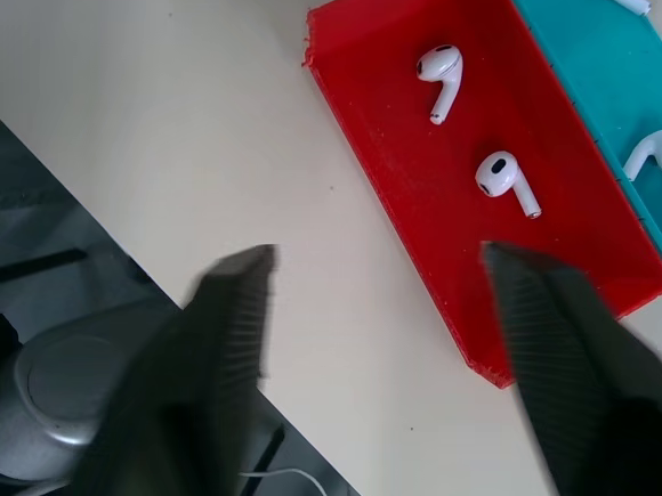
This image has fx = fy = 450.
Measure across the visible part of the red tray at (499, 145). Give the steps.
Real span ≈ 9.5 cm
Edge pixels: (387, 210), (570, 106)
Apparent span = sqrt((570 - 387)^2 + (210 - 106)^2) = 210 px
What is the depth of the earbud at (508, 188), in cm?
22.5
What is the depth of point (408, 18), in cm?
22.8
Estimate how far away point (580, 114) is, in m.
0.199
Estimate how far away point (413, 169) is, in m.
0.225
